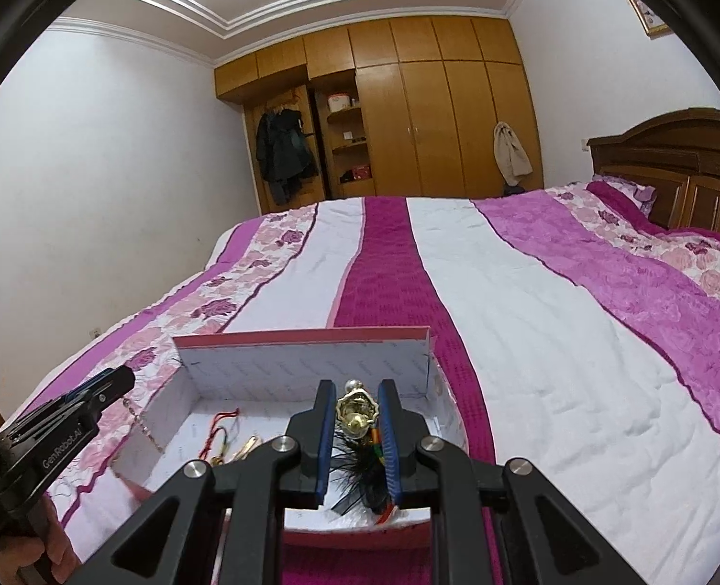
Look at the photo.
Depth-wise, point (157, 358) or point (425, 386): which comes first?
point (425, 386)
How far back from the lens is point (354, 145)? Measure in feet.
approx. 8.5 feet
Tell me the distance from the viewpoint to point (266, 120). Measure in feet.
approx. 8.8 feet
